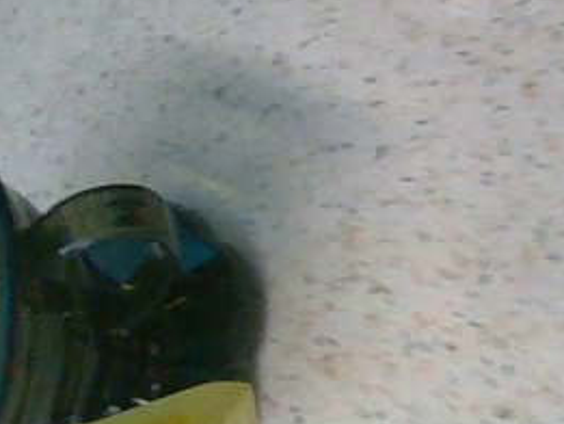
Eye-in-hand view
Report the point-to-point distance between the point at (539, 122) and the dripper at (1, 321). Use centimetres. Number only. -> 12.8
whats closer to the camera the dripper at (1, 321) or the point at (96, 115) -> dripper at (1, 321)
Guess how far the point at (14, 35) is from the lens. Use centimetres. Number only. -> 38.4
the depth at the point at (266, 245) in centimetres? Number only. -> 25.8
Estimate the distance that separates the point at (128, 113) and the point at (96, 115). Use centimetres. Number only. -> 1.9
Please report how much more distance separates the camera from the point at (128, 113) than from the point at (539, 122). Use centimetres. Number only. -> 11.4
